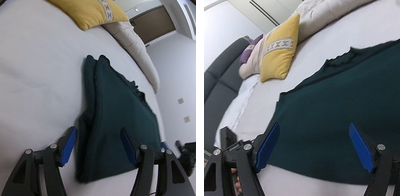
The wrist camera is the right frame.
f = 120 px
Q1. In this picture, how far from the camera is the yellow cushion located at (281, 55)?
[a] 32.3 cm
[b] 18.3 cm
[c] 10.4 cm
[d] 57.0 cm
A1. d

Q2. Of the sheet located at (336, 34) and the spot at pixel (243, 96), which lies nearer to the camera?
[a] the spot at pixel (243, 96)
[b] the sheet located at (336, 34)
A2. b

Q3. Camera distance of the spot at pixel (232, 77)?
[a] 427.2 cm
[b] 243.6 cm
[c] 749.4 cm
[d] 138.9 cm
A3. d

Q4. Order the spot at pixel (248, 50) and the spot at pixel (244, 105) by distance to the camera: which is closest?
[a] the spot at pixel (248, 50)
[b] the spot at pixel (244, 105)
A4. b

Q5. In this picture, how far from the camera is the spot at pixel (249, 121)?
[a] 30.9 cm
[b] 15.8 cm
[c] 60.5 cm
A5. c

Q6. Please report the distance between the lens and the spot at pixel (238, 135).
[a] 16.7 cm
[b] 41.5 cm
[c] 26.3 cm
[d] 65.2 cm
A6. d

